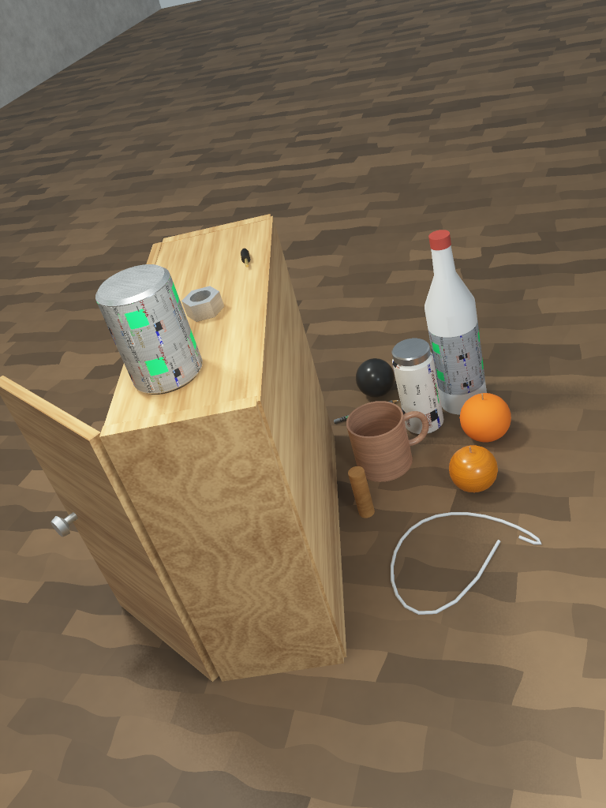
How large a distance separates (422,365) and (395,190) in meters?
1.005

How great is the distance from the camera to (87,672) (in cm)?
105.4

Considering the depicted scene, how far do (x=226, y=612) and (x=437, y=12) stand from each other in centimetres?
330.8

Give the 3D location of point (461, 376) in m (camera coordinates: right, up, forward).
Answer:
(0.247, 0.042, 1.246)

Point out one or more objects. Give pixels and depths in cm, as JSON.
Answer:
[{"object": "jar", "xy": [417, 383], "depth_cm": 120.9}, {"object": "nut", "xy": [203, 304], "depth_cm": 88.8}]

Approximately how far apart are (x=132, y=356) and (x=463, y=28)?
115.39 inches

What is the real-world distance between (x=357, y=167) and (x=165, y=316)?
5.379ft

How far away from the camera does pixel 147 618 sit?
1.048 meters

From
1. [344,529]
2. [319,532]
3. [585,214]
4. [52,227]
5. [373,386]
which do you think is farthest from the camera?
[52,227]

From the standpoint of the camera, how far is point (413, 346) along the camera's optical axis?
3.966 feet

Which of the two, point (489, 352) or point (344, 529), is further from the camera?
point (489, 352)

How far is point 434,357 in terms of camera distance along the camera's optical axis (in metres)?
1.257

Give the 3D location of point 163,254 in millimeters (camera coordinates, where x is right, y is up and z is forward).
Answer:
(-187, 201, 1075)

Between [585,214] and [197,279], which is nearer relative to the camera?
[197,279]

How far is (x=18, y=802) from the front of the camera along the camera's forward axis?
3.042ft

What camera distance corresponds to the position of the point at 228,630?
0.934 m

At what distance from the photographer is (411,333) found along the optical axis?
59.71 inches

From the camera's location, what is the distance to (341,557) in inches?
43.66
